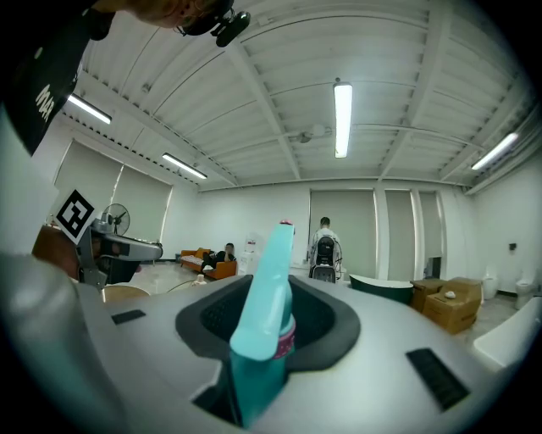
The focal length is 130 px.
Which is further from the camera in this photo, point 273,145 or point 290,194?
point 290,194

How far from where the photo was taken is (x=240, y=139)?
6.896 feet

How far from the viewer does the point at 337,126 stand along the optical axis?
1271 mm

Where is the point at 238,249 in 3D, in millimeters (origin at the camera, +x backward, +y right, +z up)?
(-3343, -908, -952)

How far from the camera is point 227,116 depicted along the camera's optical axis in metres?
1.597

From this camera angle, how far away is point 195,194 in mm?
4375

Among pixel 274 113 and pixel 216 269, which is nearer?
pixel 274 113

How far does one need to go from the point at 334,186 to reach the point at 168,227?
5.075 m

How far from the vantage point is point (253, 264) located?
2.837 meters

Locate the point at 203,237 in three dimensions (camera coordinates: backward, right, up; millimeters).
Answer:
(-3906, -2255, -768)

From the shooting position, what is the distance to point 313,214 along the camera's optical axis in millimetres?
2951

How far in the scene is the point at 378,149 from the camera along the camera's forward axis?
1764mm

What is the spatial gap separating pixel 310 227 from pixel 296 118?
2211mm

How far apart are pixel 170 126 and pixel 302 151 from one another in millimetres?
2518

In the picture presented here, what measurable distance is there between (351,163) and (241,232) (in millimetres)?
3146

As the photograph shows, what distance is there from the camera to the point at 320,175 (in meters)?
2.759

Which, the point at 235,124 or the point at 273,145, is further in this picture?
the point at 273,145
